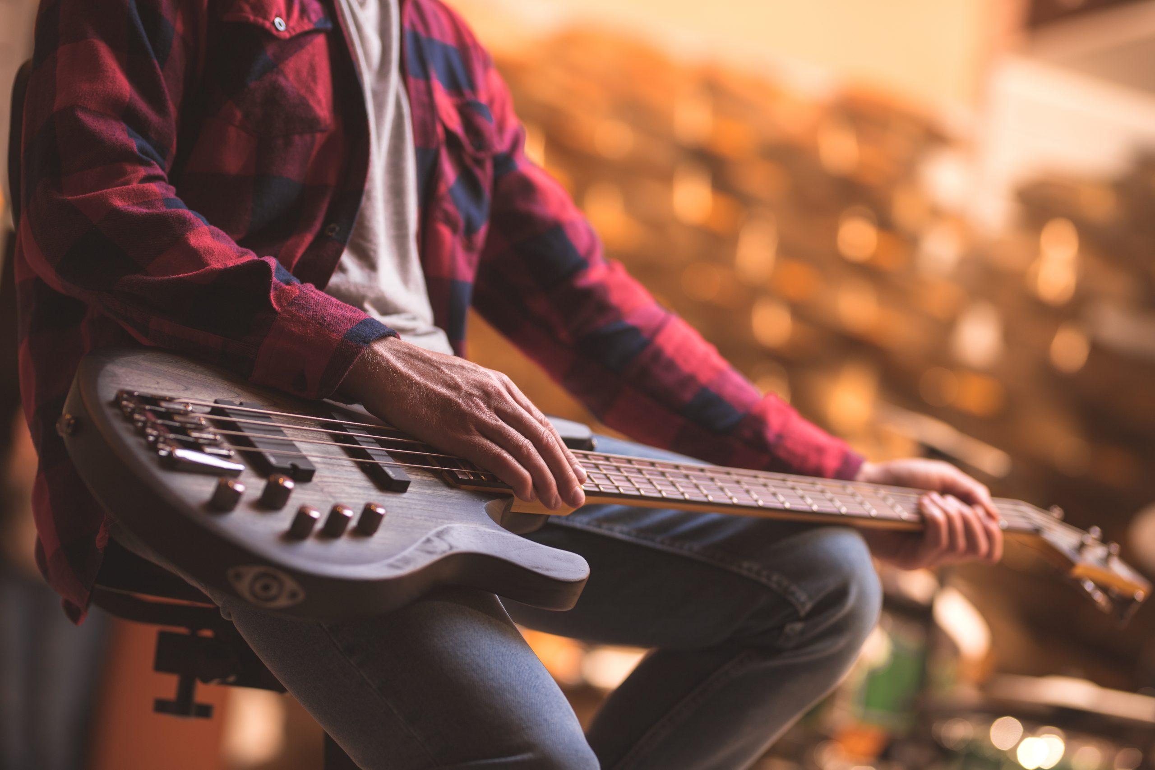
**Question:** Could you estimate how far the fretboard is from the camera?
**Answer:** 43.2 inches

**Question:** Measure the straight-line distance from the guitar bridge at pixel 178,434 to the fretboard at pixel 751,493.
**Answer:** 19.1 inches

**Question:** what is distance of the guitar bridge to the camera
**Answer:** 31.8 inches

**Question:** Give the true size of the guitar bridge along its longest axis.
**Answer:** 3.5 inches

